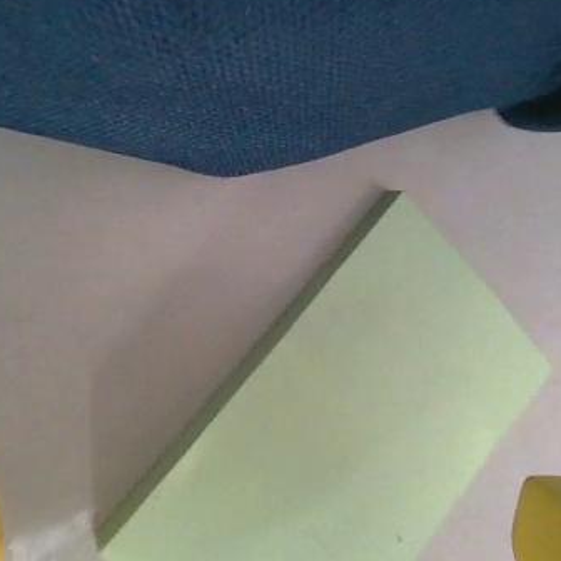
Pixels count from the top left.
- Gripper-to-student bag seen at (246, 19) alignment offset, please.
Options: 0.2 cm left; 6.7 cm up | 0.2 cm left; 6.7 cm down
- 0.2 cm left; 6.7 cm up
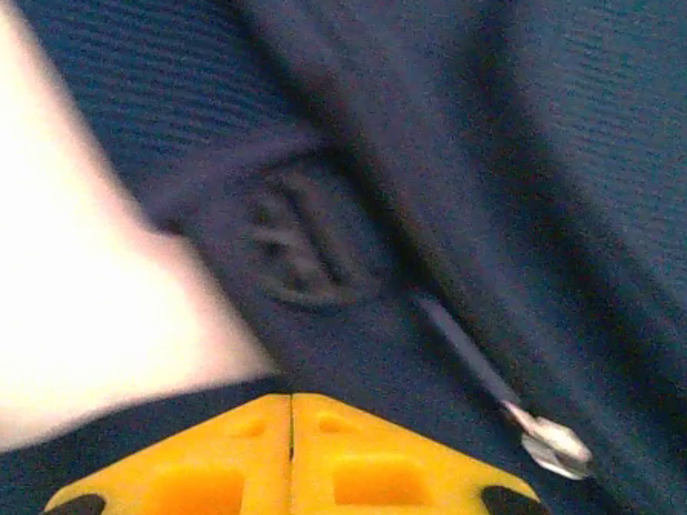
- Gripper-to-bag fabric seen at (529, 142) alignment offset, please.
Options: 4.5 cm right; 3.2 cm up | 4.5 cm left; 3.2 cm up | 4.5 cm right; 3.2 cm down | 4.5 cm left; 3.2 cm down
- 4.5 cm right; 3.2 cm up
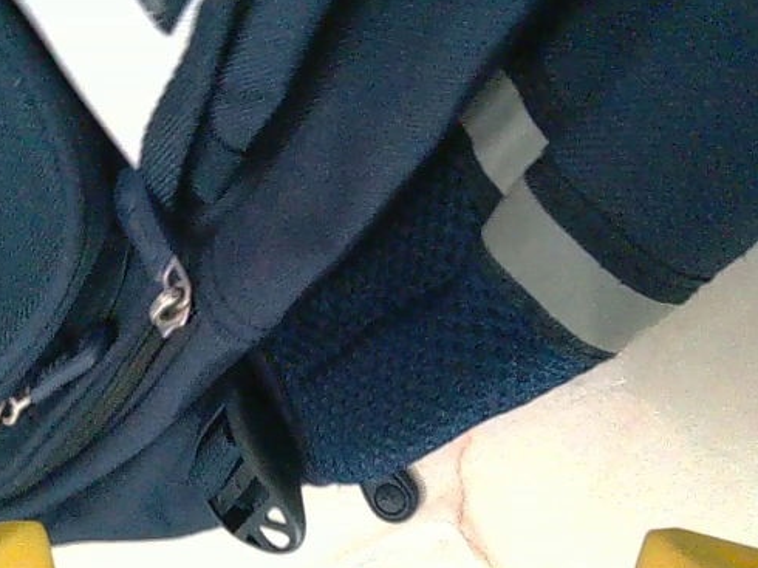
- Gripper-to-bag seen at (355, 198) alignment offset, please.
Options: 0.2 cm right; 4.6 cm down | 0.2 cm right; 4.6 cm up
- 0.2 cm right; 4.6 cm up
